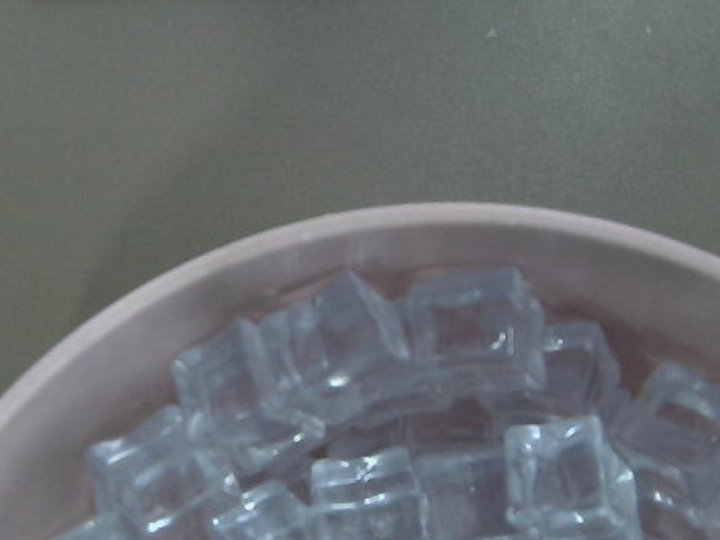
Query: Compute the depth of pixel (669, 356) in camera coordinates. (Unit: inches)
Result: 6.0 in.
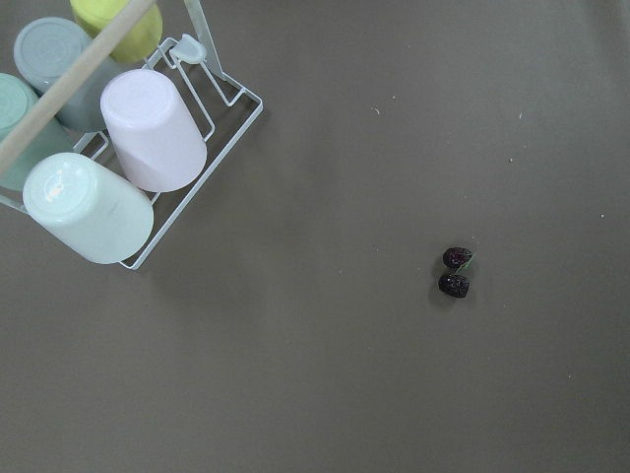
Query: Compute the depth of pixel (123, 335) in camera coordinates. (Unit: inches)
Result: 18.2 in.
